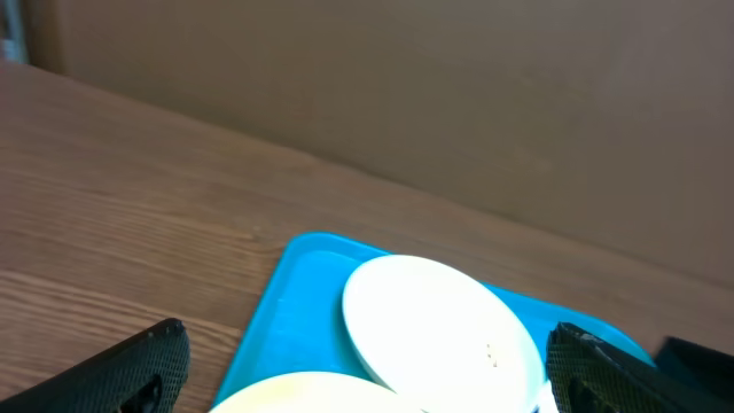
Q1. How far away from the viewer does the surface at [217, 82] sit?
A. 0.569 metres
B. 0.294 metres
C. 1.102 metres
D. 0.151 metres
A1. A

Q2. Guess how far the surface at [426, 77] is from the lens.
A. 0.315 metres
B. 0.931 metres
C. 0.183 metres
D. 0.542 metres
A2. D

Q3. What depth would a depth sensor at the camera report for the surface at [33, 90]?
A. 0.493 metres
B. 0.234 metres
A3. A

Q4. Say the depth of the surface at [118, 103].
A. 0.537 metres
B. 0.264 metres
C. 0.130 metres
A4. A

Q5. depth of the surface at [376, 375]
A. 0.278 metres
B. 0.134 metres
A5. A

